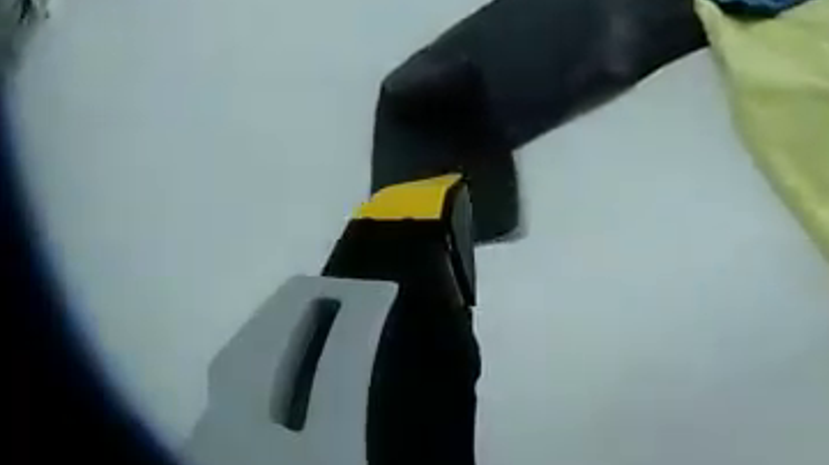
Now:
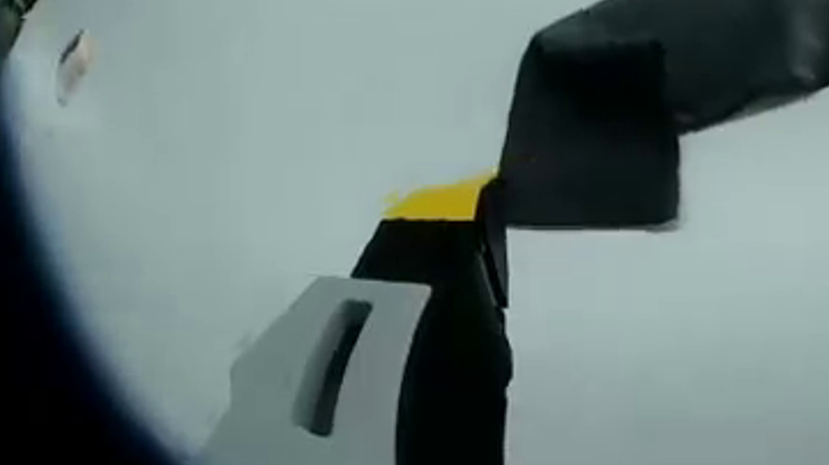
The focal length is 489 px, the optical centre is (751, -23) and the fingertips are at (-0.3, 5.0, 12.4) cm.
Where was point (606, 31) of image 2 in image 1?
[438, 62]
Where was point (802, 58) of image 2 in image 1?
[618, 53]
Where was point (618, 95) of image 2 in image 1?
[452, 122]
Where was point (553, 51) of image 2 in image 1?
[397, 91]
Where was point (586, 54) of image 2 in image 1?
[422, 88]
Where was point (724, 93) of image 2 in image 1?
[547, 101]
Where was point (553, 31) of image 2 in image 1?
[399, 72]
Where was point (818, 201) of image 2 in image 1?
[650, 185]
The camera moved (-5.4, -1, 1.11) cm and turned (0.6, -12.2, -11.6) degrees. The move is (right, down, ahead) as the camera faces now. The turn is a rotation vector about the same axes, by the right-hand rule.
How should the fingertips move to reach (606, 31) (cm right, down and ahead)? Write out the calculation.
Match in image 1: (438, 62)
Lens distortion: too large to triangulate
Estimated depth ≈ 28.3 cm
Right of the camera ≈ -8.7 cm
Down from the camera ≈ 3.2 cm
From the fingertips = (right, down, depth) - fingertips = (-8.7, 3.2, 28.3) - (-0.3, 5.0, 12.4) = (-8.4, -1.8, 15.9) cm
Between the fingers? no
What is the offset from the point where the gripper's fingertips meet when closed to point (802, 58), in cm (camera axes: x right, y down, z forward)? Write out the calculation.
Match in image 1: (618, 53)
Lens distortion: small
Without the rotation = (618, 53) rotated by (-0.6, 12.2, 11.6) degrees = (712, 38)
Parallax in x = 712 - 802 = -90 px
Pixels from centre = 712 - 751 = -39 px
Depth = (focal length × move right - pixels from centre × move ahead) / parallax = (489 × (-5.4) - (-39) × 1.11) / (-90) = (-2640.6 - (-43.29)) / (-90) = -2597.31 / (-90) = 28.9 cm
Right of the camera = (x - centre x) × depth / focal length = (802 - 751) × 28.9 / 489 = 3.0 cm
Down from the camera = (y - centre y) × depth / focal length = (58 - (-23)) × 28.9 / 489 = 4.8 cm
From the fingertips = (right, down, depth) - fingertips = (3.0, 4.8, 28.9) - (-0.3, 5.0, 12.4) = (3.3, -0.2, 16.5) cm
Between the fingers? no
